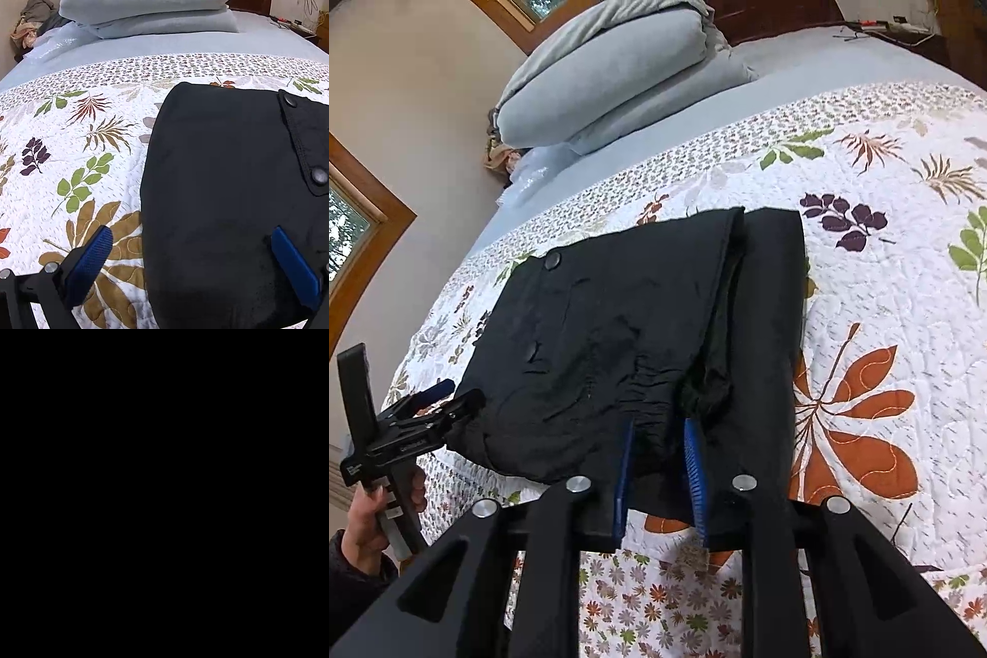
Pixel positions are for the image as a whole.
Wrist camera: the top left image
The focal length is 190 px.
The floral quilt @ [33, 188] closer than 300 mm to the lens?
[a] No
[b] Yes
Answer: [b] Yes
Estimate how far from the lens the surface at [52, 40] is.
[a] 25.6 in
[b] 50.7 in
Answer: [a] 25.6 in
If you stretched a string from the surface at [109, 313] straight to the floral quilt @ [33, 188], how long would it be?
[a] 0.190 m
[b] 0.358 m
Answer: [a] 0.190 m
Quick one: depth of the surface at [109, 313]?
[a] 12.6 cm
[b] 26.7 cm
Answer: [a] 12.6 cm
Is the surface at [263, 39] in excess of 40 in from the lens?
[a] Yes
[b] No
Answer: [b] No
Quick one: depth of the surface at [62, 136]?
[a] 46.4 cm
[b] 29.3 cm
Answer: [b] 29.3 cm
